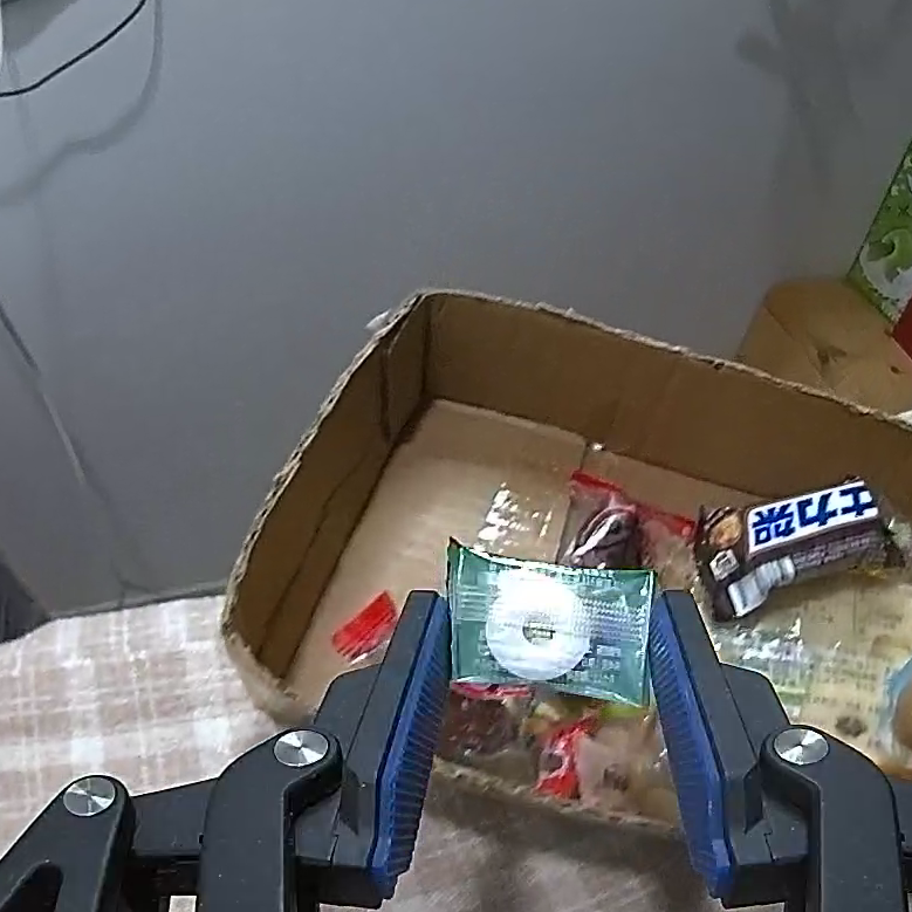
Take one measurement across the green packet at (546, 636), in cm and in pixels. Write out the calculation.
True size ≈ 2.1 cm
Endpoints: (541, 683), (556, 565)
Apparent size = √((556 - 541)² + (683 - 565)²) = 119 px
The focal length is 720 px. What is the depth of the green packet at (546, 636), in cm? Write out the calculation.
Depth = focal length · true size / apparent size = 720 · 2.1 / 119 = 12.7 cm
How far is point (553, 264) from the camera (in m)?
0.711
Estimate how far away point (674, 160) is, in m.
0.667
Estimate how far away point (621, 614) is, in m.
0.120
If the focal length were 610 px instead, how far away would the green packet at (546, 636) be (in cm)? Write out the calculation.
Depth = focal length · true size / apparent size = 610 · 2.1 / 119 = 10.8 cm
